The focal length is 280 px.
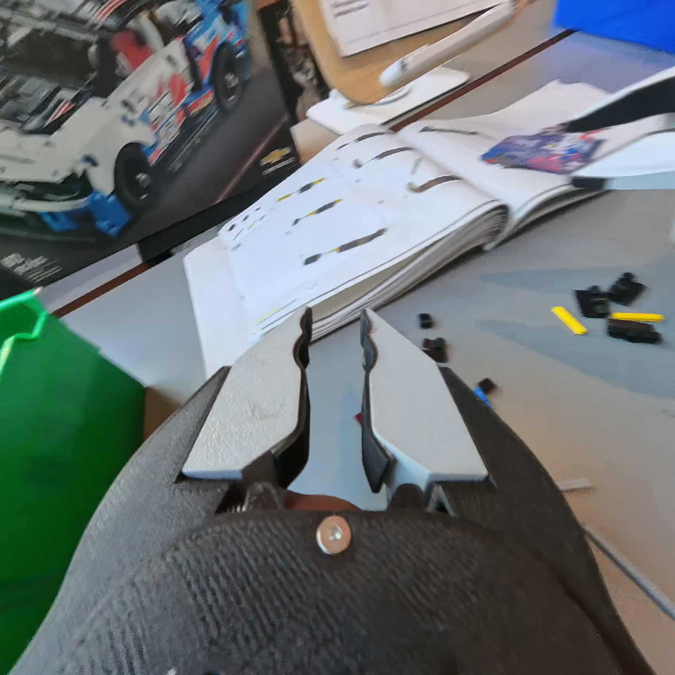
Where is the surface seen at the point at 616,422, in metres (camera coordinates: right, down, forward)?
(0.157, 0.048, 0.160)

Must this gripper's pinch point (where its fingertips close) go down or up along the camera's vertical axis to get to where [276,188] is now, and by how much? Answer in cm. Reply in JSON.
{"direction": "up", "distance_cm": 15.2}

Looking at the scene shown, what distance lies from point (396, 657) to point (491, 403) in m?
0.167

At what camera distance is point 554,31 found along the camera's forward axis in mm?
471

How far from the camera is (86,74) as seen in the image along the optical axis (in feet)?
0.853

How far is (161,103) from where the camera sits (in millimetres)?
296

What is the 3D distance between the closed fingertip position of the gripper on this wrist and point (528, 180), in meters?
0.215

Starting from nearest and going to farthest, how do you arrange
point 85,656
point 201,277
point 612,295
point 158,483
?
point 85,656
point 158,483
point 612,295
point 201,277

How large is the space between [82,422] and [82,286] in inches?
10.33

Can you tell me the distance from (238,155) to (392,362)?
0.382 metres

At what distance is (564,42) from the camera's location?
1.447 ft

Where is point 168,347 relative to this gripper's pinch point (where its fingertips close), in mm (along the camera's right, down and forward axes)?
(-154, 24, 108)

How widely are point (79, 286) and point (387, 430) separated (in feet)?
1.417

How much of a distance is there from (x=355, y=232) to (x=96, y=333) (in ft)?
0.924

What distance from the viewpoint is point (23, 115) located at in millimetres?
259

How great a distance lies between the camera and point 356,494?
6.55 inches

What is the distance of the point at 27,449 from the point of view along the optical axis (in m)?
0.132

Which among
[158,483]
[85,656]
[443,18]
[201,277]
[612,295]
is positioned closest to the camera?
[85,656]

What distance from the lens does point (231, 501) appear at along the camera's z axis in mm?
61

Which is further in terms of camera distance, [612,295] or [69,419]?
[612,295]

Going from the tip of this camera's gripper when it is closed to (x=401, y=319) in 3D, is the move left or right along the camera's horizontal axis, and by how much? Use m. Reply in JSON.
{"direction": "right", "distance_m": 0.051}

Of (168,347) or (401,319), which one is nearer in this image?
(401,319)

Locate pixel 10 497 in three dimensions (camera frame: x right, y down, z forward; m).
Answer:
(-0.137, 0.067, 0.118)

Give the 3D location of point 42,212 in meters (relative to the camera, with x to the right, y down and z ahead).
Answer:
(-0.322, -0.136, 0.309)

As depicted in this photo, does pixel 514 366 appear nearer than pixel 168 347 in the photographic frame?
Yes

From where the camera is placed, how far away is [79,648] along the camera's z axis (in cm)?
3.9

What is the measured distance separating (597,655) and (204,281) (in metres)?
0.327
